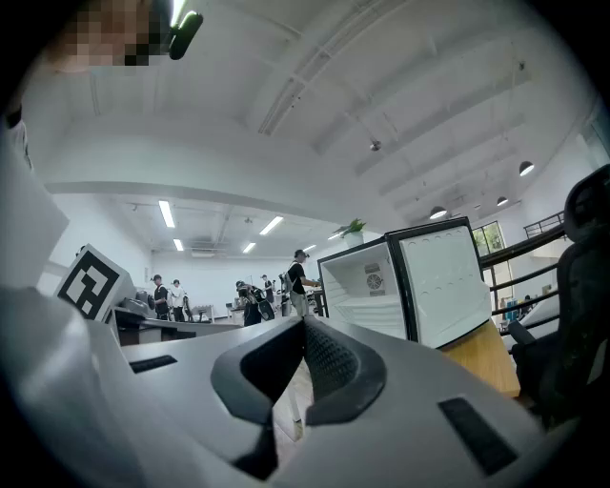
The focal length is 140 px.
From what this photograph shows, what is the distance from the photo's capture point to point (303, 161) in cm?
226.8

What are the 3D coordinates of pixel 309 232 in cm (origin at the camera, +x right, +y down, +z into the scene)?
(12.9, -39.3, 481.5)

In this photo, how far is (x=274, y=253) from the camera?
18.194ft

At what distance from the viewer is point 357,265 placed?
803 millimetres

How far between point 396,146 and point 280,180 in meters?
2.710

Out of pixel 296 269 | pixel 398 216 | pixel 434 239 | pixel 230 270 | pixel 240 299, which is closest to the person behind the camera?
pixel 434 239

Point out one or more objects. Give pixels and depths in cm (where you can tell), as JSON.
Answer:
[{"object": "ceiling lights", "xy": [168, 211]}, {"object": "green plant", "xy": [353, 227], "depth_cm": 71.9}]

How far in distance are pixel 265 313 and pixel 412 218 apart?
17.909 feet

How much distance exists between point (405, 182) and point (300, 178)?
3198 millimetres

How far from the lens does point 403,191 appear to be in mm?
3562

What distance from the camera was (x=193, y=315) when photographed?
2.822 metres

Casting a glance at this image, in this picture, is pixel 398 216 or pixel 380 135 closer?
pixel 380 135

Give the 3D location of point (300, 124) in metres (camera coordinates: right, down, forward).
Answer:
(-0.077, -1.942, 1.946)

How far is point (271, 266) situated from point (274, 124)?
15.355ft

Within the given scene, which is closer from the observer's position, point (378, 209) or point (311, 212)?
point (311, 212)

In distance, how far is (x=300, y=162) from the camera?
7.262 feet

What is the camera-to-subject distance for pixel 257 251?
5291 mm

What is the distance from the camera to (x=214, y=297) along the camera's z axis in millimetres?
4441
